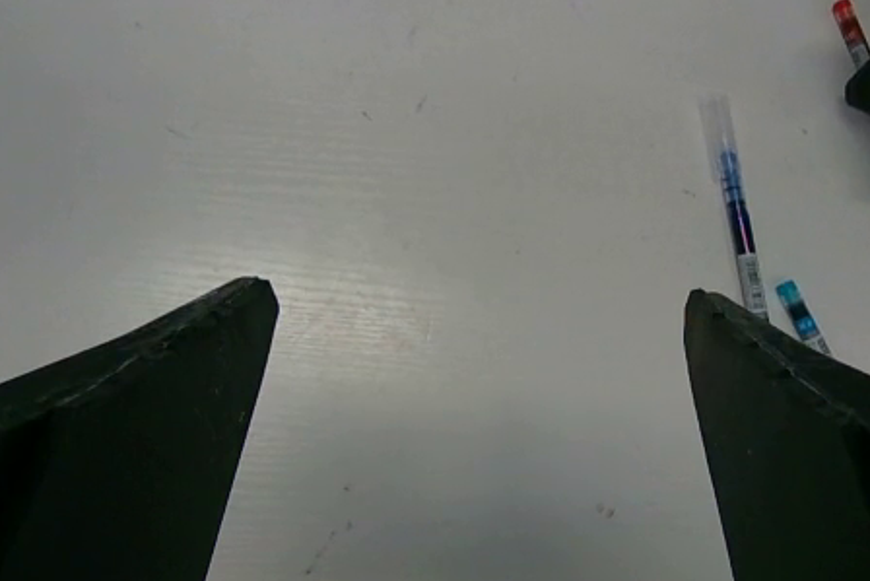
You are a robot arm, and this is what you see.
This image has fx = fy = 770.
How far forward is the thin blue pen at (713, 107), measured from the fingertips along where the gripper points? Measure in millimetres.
218

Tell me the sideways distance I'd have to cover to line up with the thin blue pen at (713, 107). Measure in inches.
right by 4.5

